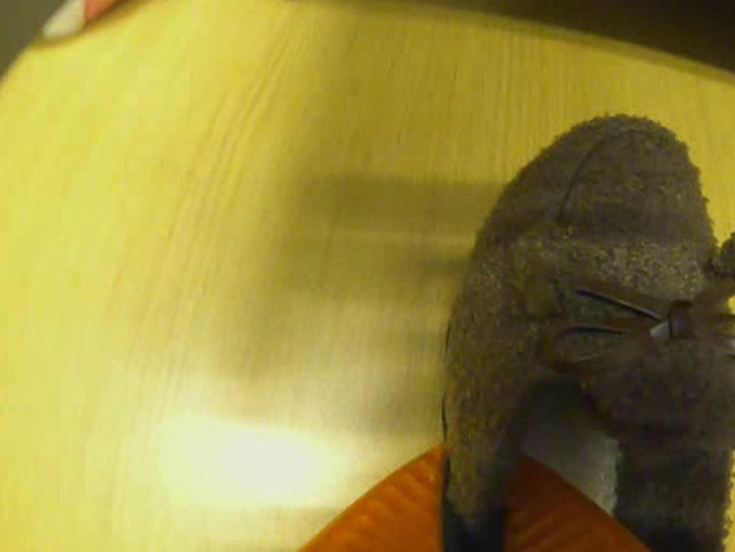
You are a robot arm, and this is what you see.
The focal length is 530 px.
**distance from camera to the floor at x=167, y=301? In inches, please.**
8.8

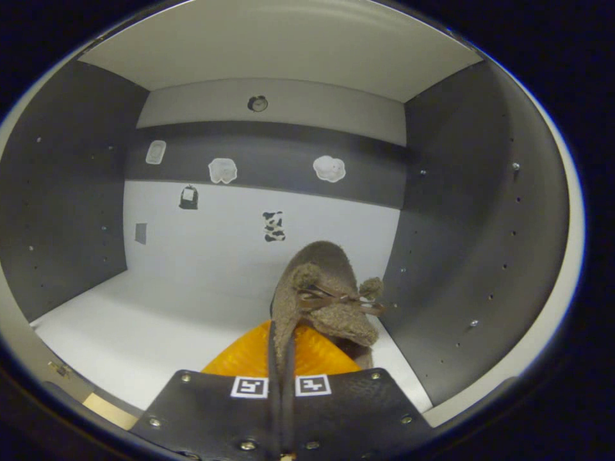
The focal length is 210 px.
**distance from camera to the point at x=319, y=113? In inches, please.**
10.8

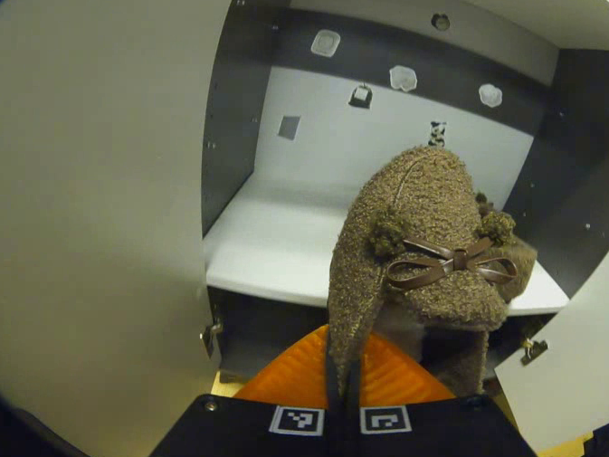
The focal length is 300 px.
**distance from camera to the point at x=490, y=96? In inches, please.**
14.1

